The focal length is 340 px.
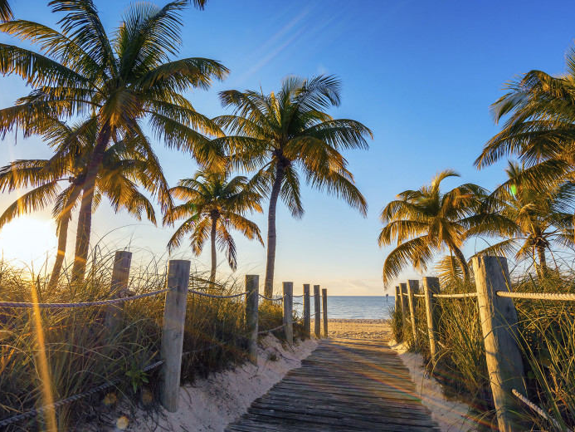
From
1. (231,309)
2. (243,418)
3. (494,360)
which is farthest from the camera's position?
(231,309)

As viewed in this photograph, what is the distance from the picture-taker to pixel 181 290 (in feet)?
10.4

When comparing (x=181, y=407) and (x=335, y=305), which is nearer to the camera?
(x=181, y=407)

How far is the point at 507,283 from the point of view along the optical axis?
286 centimetres

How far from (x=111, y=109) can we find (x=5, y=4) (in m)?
3.41

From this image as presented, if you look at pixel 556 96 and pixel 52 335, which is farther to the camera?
pixel 556 96

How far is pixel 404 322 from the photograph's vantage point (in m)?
8.39

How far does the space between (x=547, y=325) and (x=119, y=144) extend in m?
12.2

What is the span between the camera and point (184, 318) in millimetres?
3148

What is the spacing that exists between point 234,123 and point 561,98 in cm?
1045

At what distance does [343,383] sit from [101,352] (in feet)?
11.5

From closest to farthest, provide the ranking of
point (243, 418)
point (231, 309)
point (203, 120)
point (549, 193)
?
point (243, 418) < point (231, 309) < point (203, 120) < point (549, 193)

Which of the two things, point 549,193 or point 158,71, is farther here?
point 549,193

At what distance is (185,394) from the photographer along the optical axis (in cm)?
323

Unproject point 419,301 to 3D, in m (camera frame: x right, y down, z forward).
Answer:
(2.66, 1.73, 6.82)

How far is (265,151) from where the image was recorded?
1168cm

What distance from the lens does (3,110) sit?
786cm

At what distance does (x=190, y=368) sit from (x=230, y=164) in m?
9.36

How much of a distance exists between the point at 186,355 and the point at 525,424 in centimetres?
293

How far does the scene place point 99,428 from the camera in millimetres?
2297

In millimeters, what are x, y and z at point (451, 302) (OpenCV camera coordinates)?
(2192, 1158, 4526)

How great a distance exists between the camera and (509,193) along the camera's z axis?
39.2 ft

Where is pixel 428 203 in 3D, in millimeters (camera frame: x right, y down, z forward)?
(5882, -541, 14133)
